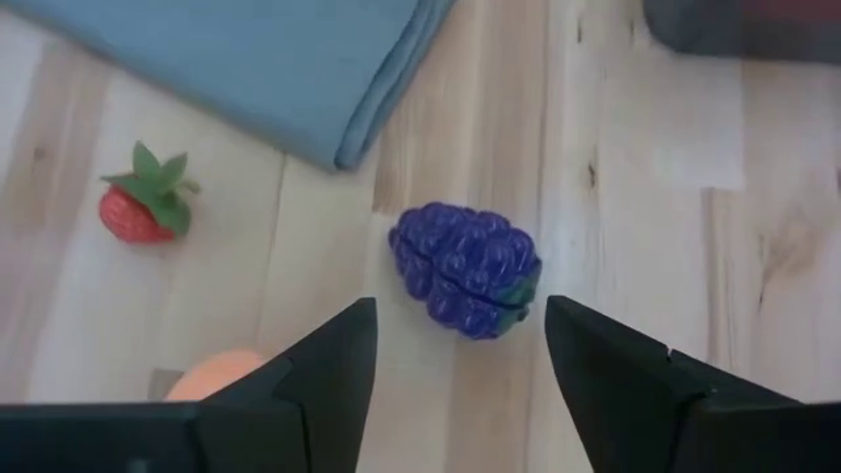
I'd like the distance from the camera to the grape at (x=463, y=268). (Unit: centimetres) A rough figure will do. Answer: 15 centimetres
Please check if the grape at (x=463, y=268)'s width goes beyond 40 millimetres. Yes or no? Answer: yes
